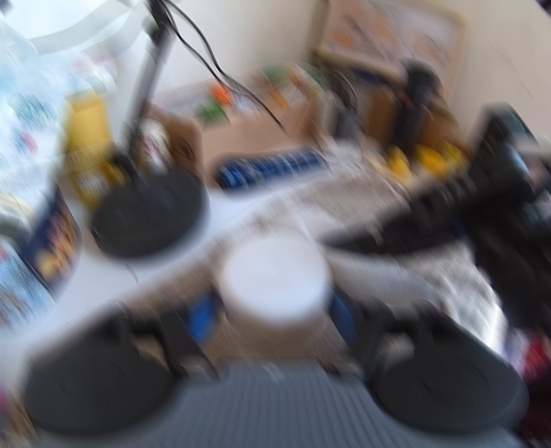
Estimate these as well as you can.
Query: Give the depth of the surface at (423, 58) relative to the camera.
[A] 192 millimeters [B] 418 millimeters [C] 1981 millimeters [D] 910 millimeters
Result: B
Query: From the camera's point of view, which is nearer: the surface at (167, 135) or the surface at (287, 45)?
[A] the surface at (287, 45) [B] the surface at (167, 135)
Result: B
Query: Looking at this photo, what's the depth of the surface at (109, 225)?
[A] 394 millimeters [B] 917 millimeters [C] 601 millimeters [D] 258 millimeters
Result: D
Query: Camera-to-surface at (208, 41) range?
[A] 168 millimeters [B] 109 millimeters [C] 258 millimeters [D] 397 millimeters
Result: D
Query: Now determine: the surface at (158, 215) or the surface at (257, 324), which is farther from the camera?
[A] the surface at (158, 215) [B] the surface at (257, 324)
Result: A
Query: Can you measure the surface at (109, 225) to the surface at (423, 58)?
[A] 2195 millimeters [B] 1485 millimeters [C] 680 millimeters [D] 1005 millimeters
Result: C
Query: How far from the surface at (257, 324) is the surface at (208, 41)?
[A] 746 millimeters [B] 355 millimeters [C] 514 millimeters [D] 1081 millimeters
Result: C
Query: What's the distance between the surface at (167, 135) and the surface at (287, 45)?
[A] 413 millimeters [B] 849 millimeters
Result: A
